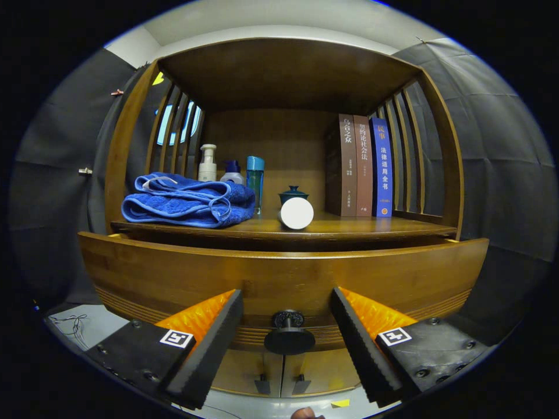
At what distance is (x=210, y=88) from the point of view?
0.372 m

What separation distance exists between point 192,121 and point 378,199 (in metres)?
0.522

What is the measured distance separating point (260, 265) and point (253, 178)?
0.994 ft

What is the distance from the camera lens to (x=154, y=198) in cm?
21.2

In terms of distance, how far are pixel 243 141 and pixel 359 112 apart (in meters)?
0.379

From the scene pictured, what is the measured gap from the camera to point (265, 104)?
0.491m

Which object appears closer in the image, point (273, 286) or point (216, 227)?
point (273, 286)

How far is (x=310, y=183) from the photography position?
0.539 metres

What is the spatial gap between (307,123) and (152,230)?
52.3cm

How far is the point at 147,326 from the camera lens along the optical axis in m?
0.060

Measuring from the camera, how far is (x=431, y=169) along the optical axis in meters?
0.644

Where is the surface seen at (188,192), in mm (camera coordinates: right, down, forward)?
(-122, -27, 235)

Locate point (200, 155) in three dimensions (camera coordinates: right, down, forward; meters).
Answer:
(-0.238, -0.189, 0.517)

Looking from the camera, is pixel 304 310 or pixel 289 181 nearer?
pixel 304 310

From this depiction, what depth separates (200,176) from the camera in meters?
0.406

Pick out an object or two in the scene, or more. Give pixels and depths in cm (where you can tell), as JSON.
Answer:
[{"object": "folded blue towel", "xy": [187, 201], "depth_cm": 21.9}, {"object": "dark drawer knob", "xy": [289, 336], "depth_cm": 9.7}, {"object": "tabletop", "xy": [351, 226]}, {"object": "small lidded pot", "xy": [293, 194]}]

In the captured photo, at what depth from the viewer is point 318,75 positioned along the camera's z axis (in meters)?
0.324

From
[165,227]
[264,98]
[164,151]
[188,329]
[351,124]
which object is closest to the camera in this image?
[188,329]
